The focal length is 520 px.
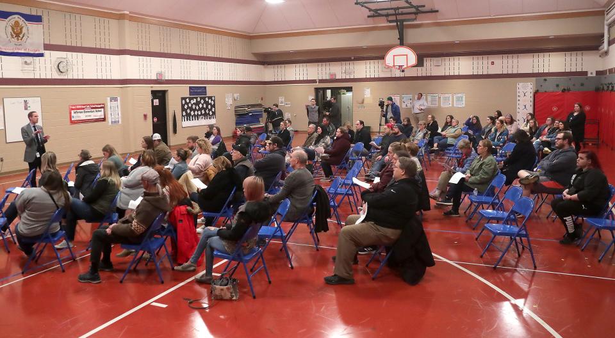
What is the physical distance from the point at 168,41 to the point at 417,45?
30.6 ft

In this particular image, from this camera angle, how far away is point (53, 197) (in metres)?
5.68

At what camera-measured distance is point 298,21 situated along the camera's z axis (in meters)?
20.4

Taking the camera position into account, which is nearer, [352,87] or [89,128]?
[89,128]

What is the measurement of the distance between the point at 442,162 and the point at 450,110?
24.4 ft

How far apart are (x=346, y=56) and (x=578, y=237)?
16.3 meters

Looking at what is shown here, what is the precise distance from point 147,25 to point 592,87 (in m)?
14.9

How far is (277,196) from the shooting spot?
610 centimetres

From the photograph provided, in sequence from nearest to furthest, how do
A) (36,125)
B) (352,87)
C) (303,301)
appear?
(303,301), (36,125), (352,87)

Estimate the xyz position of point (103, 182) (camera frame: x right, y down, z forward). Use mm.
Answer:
(-2491, 160, 6402)

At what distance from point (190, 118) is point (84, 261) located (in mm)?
13305

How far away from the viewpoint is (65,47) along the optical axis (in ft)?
46.3

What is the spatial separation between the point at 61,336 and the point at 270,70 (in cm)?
2003

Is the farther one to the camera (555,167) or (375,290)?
(555,167)

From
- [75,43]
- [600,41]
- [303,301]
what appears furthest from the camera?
[600,41]

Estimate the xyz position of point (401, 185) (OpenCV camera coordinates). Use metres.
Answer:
(0.95, 0.16, 5.26)

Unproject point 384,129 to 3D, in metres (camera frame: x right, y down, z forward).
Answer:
(2.92, -1.50, 20.02)

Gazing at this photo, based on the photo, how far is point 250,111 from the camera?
869 inches

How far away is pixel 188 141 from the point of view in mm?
9836

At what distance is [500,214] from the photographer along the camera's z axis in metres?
6.41

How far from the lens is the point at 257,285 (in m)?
5.28

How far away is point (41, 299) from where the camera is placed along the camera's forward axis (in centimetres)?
495

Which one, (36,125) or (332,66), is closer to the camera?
(36,125)
